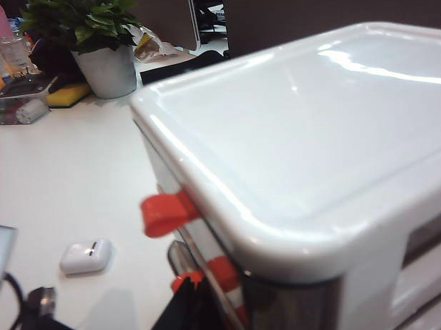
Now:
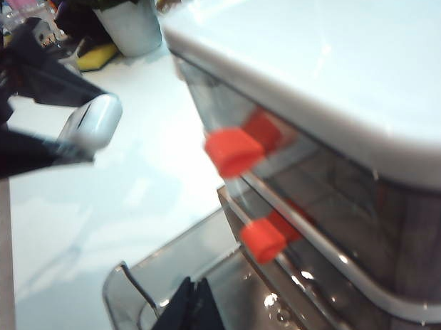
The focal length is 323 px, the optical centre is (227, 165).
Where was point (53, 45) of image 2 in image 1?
[23, 79]
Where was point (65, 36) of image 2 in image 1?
[38, 71]
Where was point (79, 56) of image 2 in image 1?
[50, 92]
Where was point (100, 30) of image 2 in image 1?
[75, 69]
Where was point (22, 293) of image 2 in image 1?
out of view
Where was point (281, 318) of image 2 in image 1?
out of view
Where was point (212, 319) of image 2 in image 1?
on the gripper
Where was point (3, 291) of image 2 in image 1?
out of view
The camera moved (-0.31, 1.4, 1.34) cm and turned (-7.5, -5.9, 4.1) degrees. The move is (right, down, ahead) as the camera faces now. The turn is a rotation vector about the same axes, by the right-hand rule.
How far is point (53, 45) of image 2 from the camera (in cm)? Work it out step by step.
Same point in image 1: (23, 79)
Lens distortion: small
Without the rotation = (23, 79) rotated by (7.5, 5.9, -4.1) degrees = (53, 52)
Shift in y = 52 − 45 = 7 px, too small to triangulate
Depth by eye ≈ 100.6 cm
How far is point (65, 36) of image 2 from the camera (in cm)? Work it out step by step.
Same point in image 1: (38, 71)
Lens distortion: small
Without the rotation = (38, 71) rotated by (7.5, 5.9, -4.1) degrees = (66, 42)
Shift in y = 42 − 36 = 6 px, too small to triangulate
Depth by eye ≈ 104.5 cm
